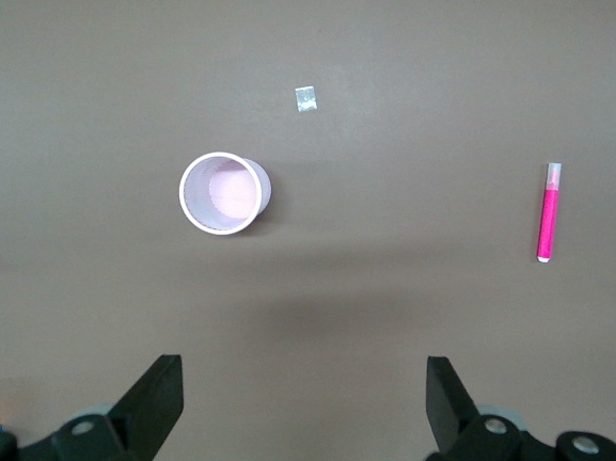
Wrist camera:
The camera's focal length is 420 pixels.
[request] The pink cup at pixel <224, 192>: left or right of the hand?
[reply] Should be left.
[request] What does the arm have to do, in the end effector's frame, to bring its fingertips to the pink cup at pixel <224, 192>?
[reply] You'd move 4.9 inches to the left, 2.0 inches up and 14.2 inches forward.
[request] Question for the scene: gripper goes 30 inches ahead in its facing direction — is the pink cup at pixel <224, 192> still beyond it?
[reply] No.
